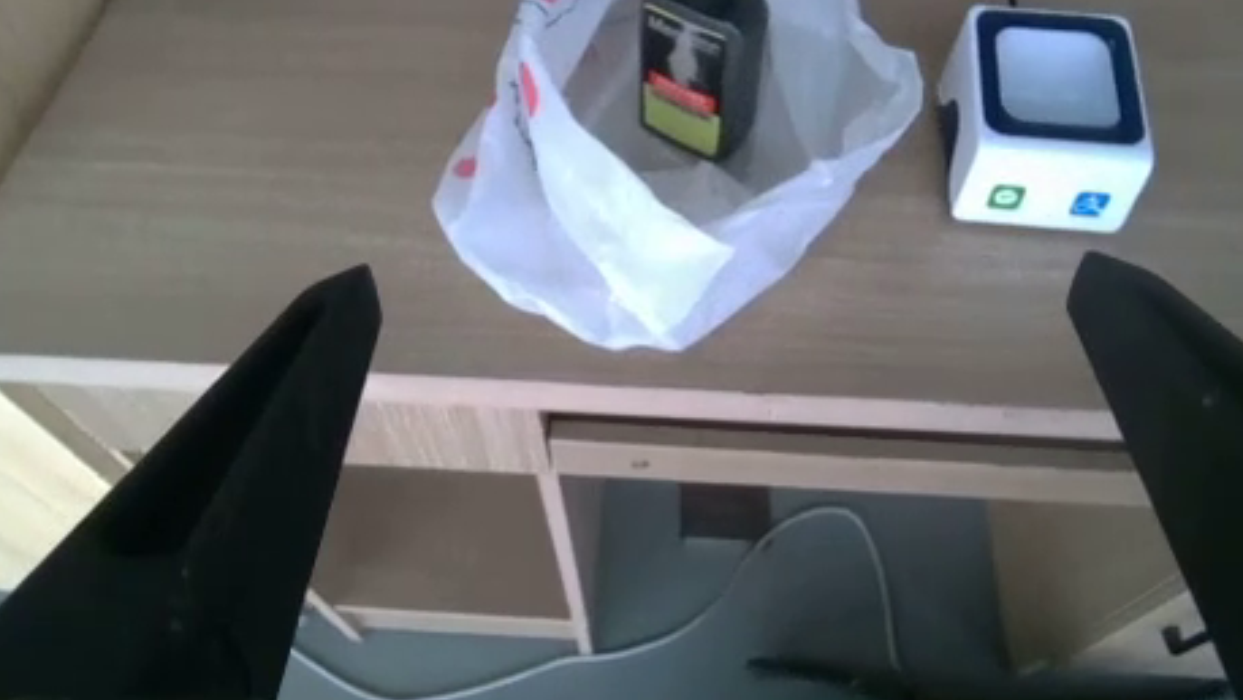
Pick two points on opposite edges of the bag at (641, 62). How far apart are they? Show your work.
True span ≈ 17.5 cm
Edge pixels: (521, 2), (863, 173)
Apparent span = sqrt((863 - 521)^2 + (173 - 2)^2) = 382 px
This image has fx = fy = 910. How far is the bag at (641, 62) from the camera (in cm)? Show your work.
Distance = focal length * true span / apparent span = 910 * 17.5 / 382 = 41.7 cm
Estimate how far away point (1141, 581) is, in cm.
76.9
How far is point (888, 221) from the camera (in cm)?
49.8
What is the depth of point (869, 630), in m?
1.044
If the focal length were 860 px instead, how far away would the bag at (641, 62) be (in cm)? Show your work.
Distance = focal length * true span / apparent span = 860 * 17.5 / 382 = 39.4 cm
